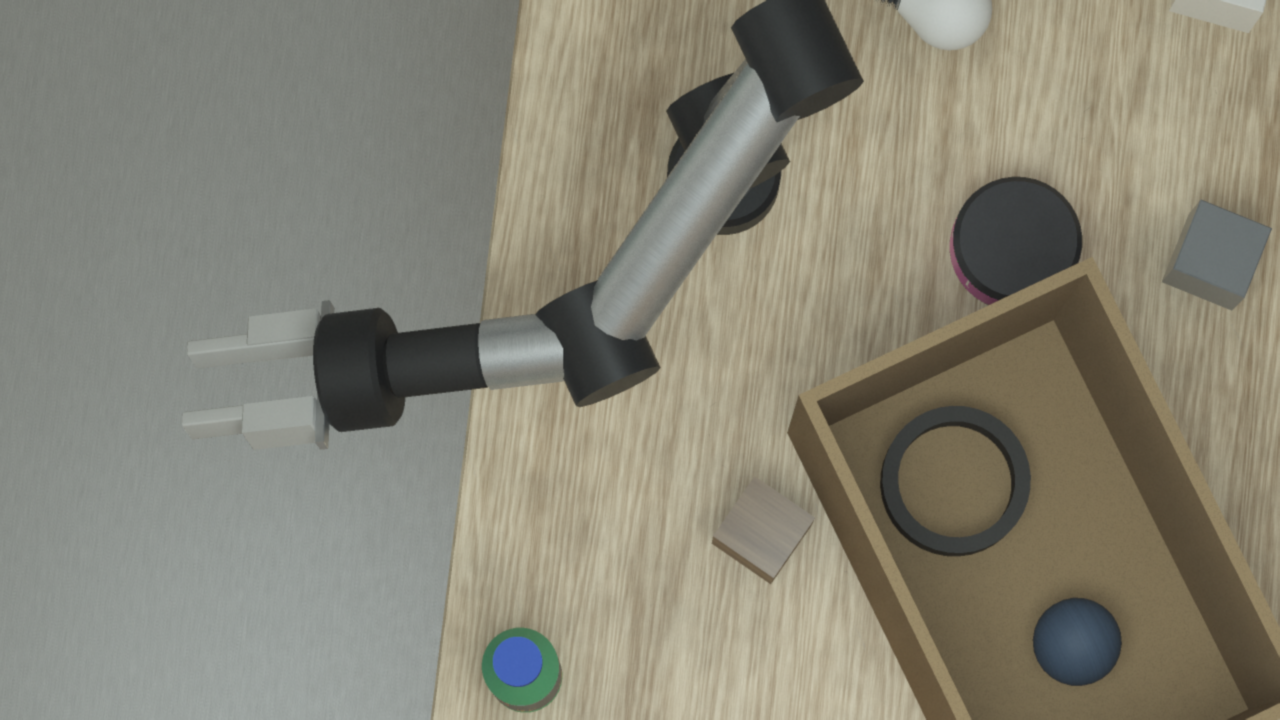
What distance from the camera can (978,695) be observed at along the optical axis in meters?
2.151

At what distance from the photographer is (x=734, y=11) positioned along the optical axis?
2.226 m

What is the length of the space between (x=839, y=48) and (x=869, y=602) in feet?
1.367

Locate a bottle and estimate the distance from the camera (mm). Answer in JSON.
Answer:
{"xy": [522, 670], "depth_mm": 2017}

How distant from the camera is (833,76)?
1.912m

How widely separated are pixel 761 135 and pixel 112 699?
1152 millimetres

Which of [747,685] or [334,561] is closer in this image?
[747,685]

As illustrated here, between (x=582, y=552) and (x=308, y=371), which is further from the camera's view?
(x=308, y=371)

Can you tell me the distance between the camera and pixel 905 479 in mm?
2173

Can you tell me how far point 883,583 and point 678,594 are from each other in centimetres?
18.3

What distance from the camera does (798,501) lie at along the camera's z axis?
2.174m

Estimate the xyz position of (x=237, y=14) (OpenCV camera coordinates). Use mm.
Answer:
(-361, -310, 2970)

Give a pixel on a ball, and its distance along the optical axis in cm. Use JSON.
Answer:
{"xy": [1077, 641], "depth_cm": 210.0}

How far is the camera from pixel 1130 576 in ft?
7.096

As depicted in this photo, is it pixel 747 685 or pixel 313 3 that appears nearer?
pixel 747 685

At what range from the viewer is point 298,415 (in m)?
2.047

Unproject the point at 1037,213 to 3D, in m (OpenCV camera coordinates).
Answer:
(0.261, -0.096, 2.168)

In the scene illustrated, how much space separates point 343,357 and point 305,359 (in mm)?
896

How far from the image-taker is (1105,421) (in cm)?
217.5
